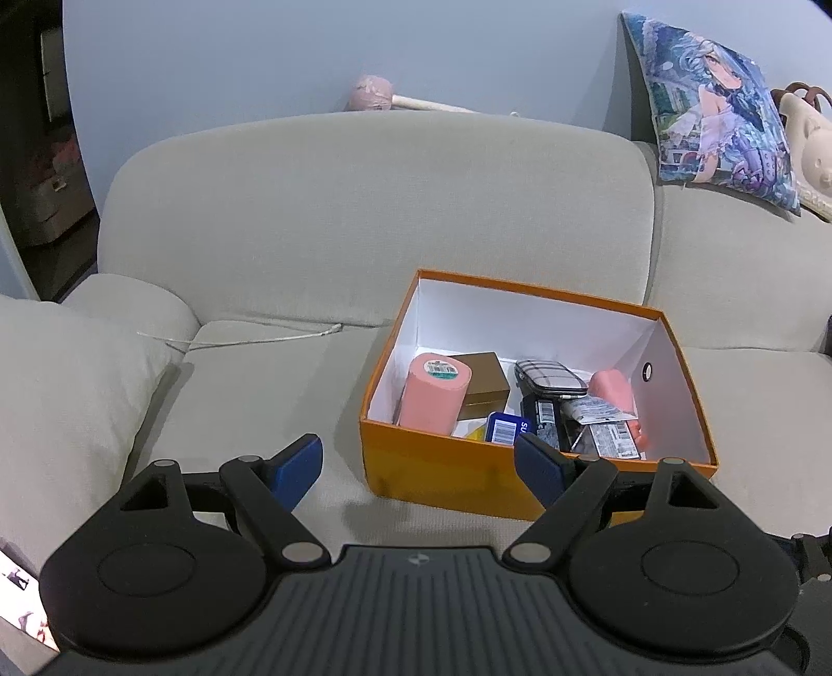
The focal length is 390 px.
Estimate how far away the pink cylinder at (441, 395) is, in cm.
33.2
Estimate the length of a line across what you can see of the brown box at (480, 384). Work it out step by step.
Actual size ≈ 7.0 cm
Opposite edges: (477, 353), (485, 418)
Apparent size = √((485 - 477)² + (418 - 353)²) = 65 px
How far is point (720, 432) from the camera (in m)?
0.383
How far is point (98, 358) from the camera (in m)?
0.327
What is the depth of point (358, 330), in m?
0.549
